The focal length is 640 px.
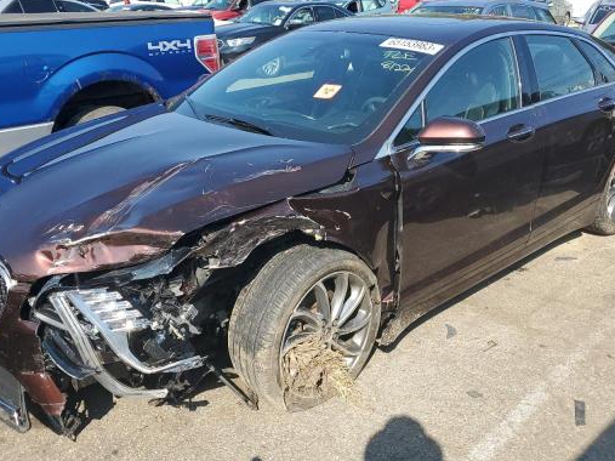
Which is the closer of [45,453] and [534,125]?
[45,453]

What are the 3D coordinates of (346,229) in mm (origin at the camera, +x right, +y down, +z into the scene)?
(177, -3, 2920)

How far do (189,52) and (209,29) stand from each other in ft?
1.09

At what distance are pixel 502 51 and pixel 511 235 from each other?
1105 millimetres

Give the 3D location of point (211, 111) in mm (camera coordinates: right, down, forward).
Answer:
(-558, -696, 3676)

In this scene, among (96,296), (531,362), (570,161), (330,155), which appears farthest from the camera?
(570,161)

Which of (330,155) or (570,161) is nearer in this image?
(330,155)

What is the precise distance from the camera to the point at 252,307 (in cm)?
272

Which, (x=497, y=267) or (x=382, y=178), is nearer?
(x=382, y=178)

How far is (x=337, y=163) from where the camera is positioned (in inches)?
115

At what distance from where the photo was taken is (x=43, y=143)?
3.49 metres

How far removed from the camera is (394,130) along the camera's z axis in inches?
123

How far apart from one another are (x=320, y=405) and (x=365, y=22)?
7.83 ft

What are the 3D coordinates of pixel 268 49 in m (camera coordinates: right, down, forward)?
(-0.26, -1.21, 4.19)

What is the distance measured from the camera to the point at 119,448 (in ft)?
9.13

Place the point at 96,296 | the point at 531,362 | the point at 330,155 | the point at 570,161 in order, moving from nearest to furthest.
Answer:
the point at 96,296
the point at 330,155
the point at 531,362
the point at 570,161

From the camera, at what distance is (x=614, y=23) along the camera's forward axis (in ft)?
29.7

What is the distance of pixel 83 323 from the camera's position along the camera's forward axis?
7.87ft

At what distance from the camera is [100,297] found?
241 centimetres

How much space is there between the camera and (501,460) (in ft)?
9.11

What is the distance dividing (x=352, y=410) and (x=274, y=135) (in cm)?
140

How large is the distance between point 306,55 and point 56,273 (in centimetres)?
213

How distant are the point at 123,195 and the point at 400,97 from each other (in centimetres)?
147
